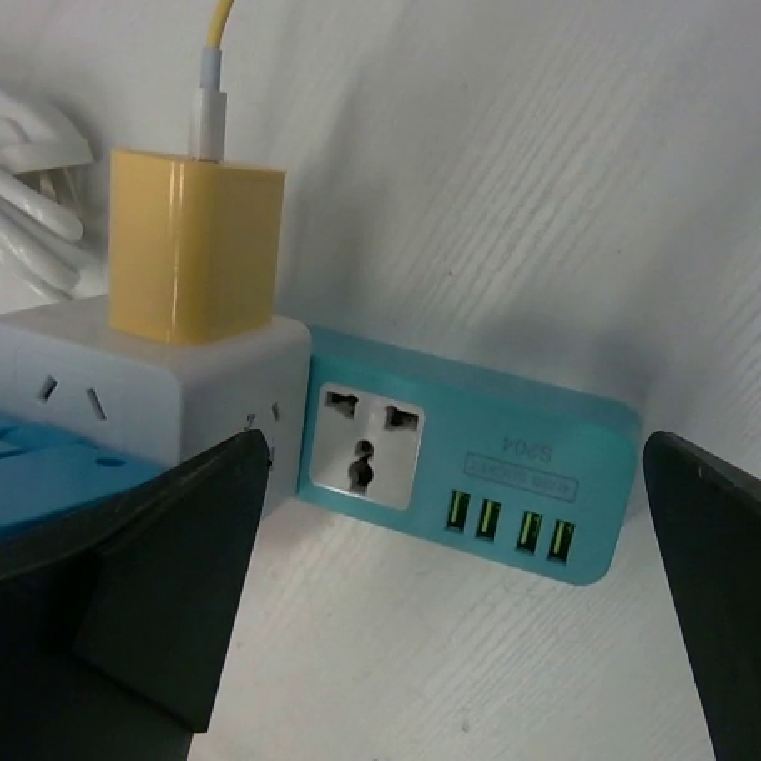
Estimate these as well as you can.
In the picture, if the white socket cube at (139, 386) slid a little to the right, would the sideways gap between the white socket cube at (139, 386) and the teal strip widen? No
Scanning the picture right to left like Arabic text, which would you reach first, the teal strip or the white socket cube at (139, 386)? The teal strip
